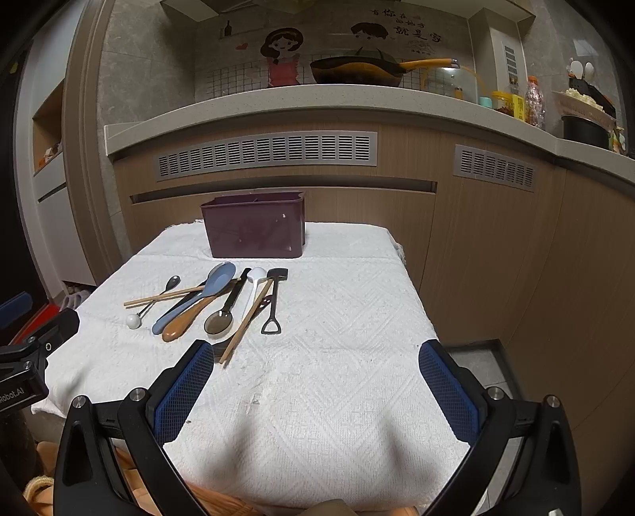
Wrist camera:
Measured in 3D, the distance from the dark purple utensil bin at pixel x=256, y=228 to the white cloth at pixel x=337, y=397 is 12.0 inches.
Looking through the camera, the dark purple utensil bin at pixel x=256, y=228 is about 16.1 inches away.
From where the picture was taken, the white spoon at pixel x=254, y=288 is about 13.9 inches away.
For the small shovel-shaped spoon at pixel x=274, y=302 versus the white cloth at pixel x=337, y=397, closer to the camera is the white cloth.
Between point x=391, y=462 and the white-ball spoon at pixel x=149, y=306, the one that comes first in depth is point x=391, y=462.
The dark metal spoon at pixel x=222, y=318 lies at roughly 11.3 inches from the camera.
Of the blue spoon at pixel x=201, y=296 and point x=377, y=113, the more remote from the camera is point x=377, y=113.
